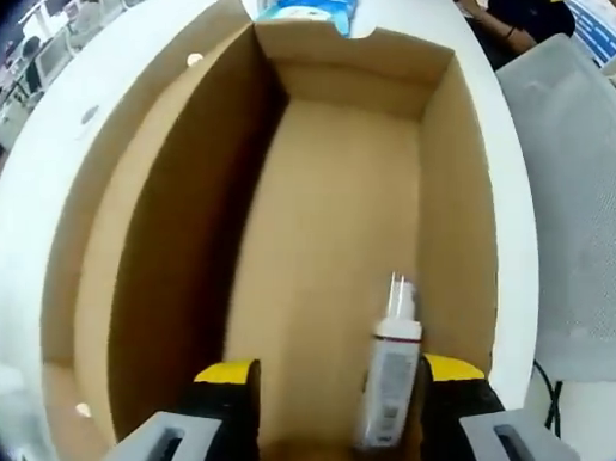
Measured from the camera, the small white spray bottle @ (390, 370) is 4.7 inches away.
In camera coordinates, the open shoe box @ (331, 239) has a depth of 6.9 inches.
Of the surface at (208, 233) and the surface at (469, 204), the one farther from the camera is the surface at (208, 233).
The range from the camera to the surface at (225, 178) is 6.6 inches.
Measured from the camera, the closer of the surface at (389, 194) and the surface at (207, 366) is the surface at (207, 366).
